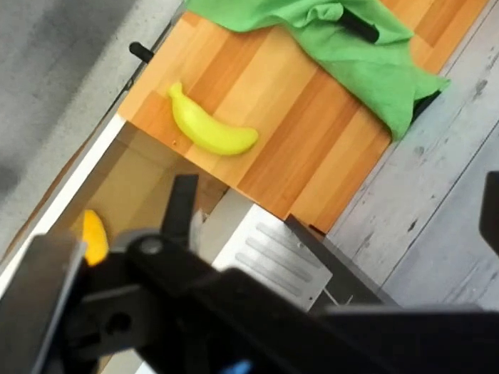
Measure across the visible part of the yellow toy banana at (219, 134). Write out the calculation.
Physical span ≈ 8.3 cm
Opposite edges: (170, 104), (247, 151)
Apparent span = √((247 − 170)² + (151 − 104)²) = 90 px
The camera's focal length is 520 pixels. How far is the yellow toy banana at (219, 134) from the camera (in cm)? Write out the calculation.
Distance = focal length × physical span ÷ apparent span = 520 × 8.3 ÷ 90 = 48.0 cm
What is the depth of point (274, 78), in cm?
50.1
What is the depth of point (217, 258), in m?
0.518
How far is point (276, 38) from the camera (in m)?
0.493
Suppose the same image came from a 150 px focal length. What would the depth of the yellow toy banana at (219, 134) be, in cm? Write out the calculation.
Distance = focal length × physical span ÷ apparent span = 150 × 8.3 ÷ 90 = 13.8 cm
